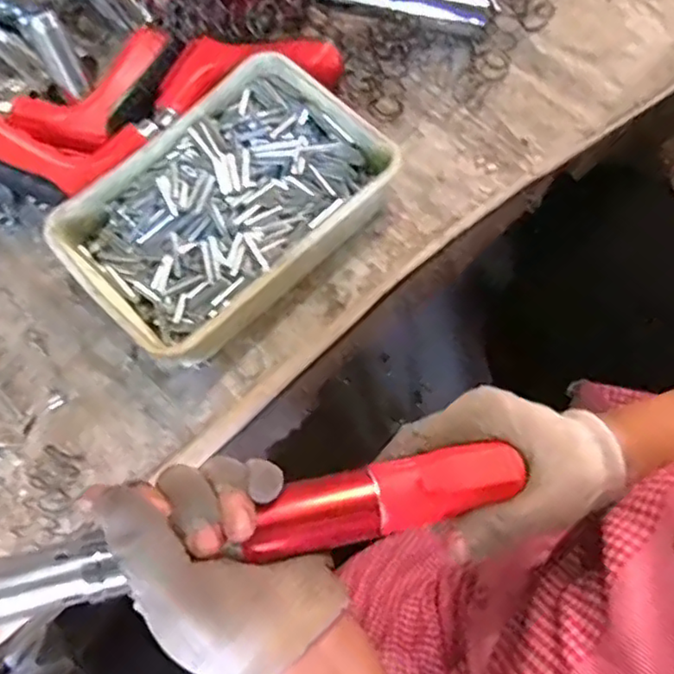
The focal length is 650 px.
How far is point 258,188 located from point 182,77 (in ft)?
0.372

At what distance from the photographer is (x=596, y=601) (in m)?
0.289

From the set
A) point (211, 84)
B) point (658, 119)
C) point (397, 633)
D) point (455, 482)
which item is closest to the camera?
point (455, 482)

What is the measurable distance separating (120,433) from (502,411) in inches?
9.05

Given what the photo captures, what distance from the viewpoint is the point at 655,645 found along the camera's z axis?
0.819ft

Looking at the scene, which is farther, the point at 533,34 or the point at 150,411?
the point at 533,34

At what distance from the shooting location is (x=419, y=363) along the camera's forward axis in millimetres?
970

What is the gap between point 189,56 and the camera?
0.466 meters

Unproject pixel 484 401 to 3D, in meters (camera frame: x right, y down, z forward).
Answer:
(0.073, 0.032, 0.318)

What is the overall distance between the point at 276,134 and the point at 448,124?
0.123 m

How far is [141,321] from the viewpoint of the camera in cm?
38.6

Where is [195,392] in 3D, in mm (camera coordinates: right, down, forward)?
(-88, 35, 403)

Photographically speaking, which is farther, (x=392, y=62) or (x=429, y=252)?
(x=392, y=62)

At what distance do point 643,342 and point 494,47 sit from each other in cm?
42.8

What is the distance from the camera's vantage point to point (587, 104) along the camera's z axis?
0.454 metres

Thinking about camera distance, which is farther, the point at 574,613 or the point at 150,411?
the point at 150,411

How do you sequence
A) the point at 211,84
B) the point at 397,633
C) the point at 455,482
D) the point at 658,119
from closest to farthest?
the point at 455,482 < the point at 211,84 < the point at 397,633 < the point at 658,119

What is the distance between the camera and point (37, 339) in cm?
42.8

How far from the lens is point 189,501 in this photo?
0.267 metres

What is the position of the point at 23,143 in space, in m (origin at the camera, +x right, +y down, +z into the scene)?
(-0.208, -0.129, 0.428)

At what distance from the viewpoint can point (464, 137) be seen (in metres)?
0.452

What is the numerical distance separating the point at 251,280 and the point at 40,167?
16.4 cm

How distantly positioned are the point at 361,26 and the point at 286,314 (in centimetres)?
23.6
